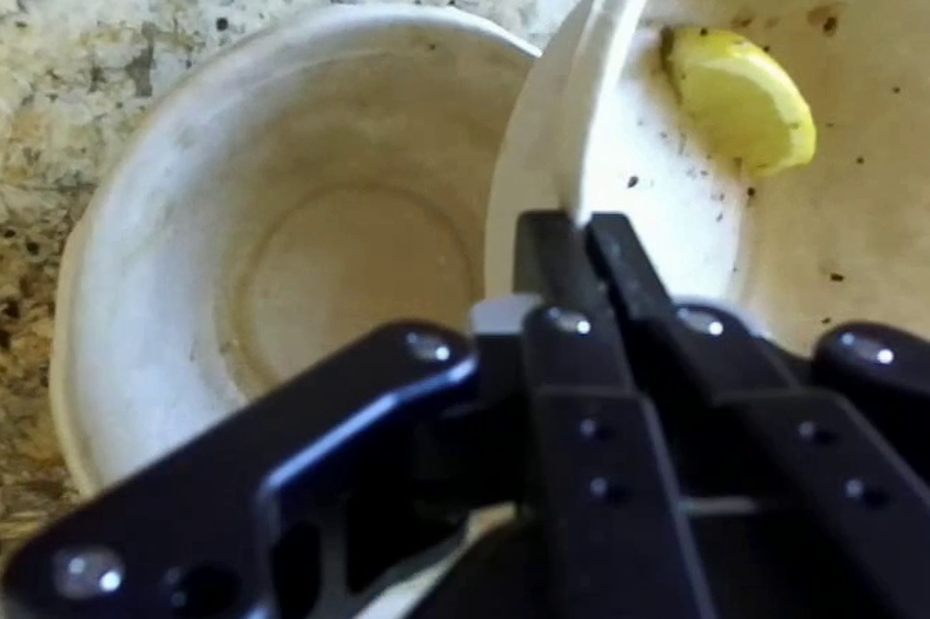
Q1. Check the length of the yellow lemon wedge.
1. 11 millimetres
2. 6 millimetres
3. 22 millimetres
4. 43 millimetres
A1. 4.

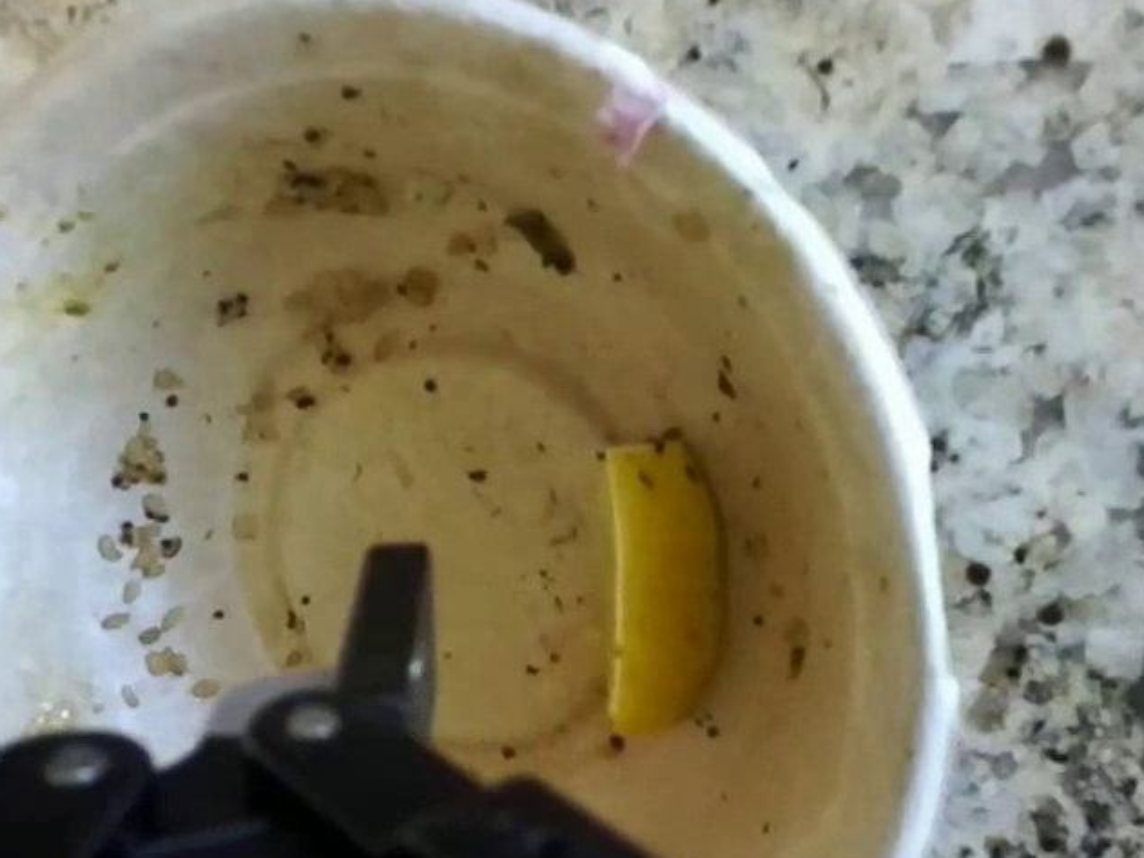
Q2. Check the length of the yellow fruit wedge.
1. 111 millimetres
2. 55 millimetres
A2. 2.

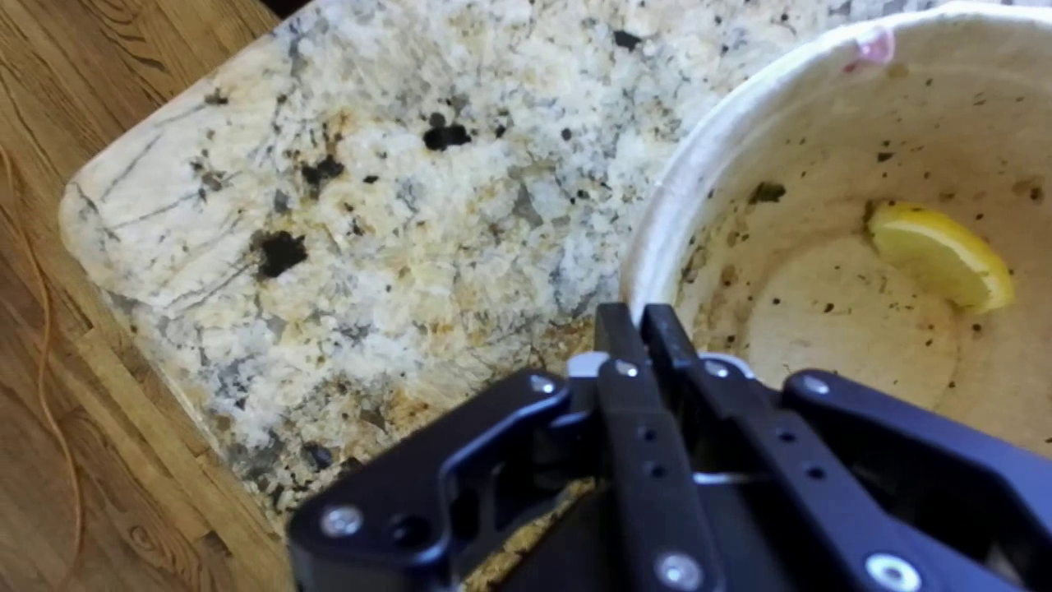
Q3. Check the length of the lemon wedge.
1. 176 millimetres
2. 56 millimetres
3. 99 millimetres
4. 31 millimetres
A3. 2.

